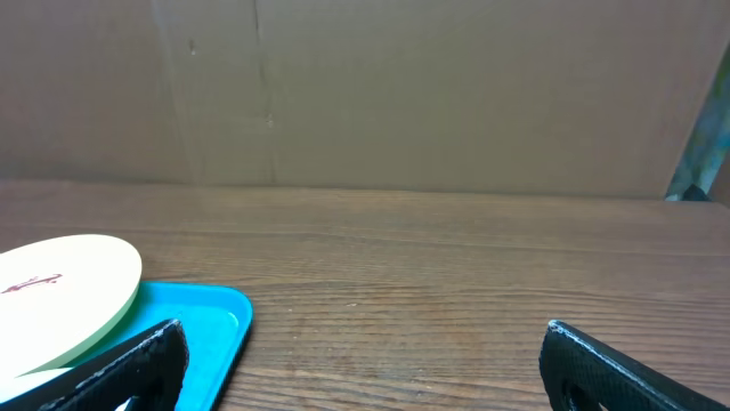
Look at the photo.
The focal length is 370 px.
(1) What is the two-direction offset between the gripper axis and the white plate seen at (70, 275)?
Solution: The gripper should go 30.2cm left and 15.3cm down.
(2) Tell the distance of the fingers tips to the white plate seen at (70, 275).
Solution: 41.5cm away.
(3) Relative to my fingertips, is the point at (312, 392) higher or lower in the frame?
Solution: The point at (312, 392) is lower in the frame.
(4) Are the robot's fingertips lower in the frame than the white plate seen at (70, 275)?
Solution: Yes.
